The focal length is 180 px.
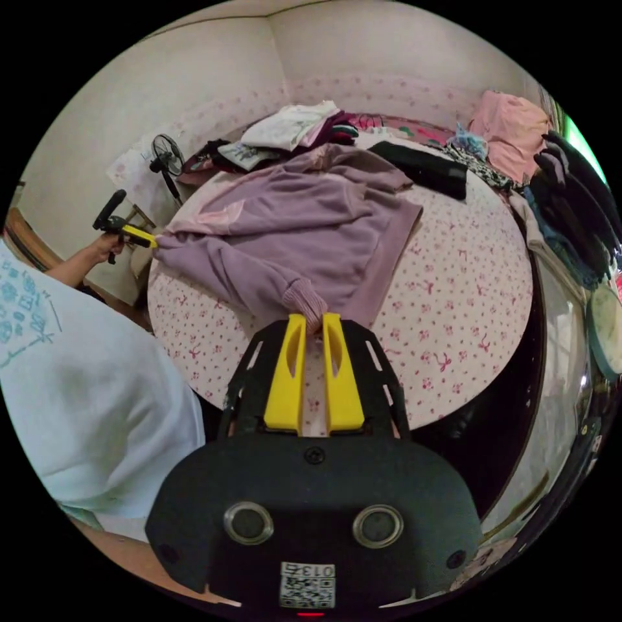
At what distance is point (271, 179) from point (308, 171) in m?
0.12

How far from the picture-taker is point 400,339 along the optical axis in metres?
0.26

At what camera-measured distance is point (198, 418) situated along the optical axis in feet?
0.84

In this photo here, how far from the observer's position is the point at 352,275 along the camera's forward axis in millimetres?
295

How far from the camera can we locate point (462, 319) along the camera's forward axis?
0.816ft

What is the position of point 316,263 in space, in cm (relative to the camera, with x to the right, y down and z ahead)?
(0.8, -9.3, 31.6)

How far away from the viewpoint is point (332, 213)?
0.35m

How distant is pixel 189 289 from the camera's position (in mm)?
380

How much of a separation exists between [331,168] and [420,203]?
306mm

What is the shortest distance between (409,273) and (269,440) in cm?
33.6

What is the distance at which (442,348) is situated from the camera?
0.24 metres

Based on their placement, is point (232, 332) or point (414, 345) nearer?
point (414, 345)

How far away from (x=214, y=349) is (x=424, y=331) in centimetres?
36.4

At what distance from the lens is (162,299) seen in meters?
0.39

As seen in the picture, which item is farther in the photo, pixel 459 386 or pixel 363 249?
pixel 363 249

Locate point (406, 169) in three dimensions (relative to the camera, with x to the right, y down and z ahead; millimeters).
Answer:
(280, -432, 390)

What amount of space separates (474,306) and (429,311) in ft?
0.33

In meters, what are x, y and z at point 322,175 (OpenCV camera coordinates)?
(0.033, -0.453, 0.486)

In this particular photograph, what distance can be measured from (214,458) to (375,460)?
50 millimetres

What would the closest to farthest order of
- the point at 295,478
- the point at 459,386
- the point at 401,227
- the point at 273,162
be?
the point at 295,478 → the point at 459,386 → the point at 401,227 → the point at 273,162

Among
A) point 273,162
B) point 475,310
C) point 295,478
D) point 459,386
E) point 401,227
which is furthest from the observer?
point 273,162

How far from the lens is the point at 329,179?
0.39 meters

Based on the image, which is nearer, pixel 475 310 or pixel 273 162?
pixel 475 310
